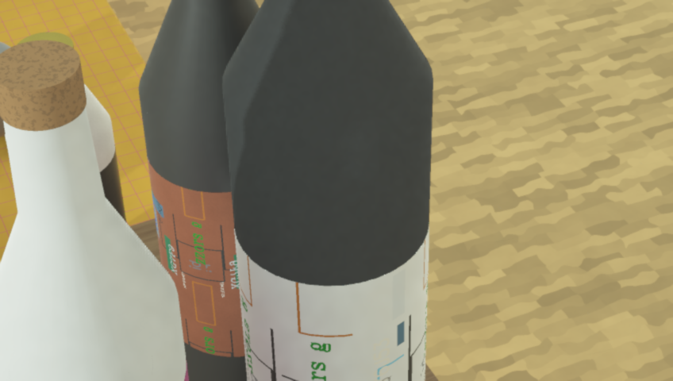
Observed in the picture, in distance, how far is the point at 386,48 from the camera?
1.837 ft

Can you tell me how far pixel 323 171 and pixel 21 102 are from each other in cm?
13.9

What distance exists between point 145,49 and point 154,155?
147.5 centimetres

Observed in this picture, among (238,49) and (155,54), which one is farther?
(155,54)

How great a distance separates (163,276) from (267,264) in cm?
7.2

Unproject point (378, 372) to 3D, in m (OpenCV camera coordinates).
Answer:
(0.019, 0.083, 0.647)

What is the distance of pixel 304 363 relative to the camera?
2.097 feet

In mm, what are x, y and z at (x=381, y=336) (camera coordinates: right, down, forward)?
(20, 65, 633)

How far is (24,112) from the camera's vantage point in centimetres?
47.5

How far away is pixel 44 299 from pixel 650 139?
1510 mm

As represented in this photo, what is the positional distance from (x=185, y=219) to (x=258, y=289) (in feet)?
0.236

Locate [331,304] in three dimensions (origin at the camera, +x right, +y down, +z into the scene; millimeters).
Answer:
(-2, 49, 613)

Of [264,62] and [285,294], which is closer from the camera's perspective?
[264,62]

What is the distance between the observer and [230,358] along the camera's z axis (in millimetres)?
735

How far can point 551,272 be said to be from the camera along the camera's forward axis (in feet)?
5.656

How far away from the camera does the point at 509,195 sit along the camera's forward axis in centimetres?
183.9

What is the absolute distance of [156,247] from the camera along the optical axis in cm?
86.1

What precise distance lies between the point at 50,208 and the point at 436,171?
4.590 feet

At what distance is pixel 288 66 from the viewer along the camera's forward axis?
0.554 metres

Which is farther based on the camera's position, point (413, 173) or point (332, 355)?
point (332, 355)

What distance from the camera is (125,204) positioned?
2.938 ft
